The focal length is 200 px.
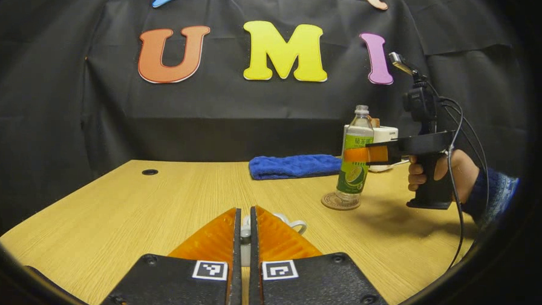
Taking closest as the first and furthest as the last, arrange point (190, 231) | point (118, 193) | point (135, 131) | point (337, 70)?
point (190, 231) → point (118, 193) → point (135, 131) → point (337, 70)

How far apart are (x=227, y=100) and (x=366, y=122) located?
0.487 metres

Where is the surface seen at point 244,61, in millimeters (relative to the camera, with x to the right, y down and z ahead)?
(-89, -379, 633)

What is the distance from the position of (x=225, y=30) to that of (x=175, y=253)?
0.799 m

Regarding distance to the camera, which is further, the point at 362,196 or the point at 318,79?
the point at 318,79

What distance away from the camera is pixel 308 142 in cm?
72.9

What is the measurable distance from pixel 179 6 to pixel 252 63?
475 millimetres

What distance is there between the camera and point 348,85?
70.5 centimetres

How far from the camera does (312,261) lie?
0.074 m

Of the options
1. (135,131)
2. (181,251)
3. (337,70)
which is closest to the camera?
(181,251)

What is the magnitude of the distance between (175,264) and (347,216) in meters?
0.330

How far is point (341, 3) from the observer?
65.4 centimetres

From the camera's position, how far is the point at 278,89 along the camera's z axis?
67.0cm

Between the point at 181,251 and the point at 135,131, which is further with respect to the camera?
the point at 135,131

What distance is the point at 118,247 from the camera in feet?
0.567

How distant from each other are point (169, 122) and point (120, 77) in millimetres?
319

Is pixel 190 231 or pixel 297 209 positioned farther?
pixel 297 209

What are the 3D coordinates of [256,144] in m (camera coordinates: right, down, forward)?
(-0.051, -0.033, 0.696)

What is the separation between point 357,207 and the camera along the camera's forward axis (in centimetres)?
35.3

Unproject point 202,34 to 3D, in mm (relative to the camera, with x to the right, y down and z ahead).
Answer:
(-252, -518, 586)

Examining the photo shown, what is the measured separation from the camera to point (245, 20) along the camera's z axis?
597 mm

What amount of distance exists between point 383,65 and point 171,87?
0.924 meters

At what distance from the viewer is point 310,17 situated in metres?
0.642
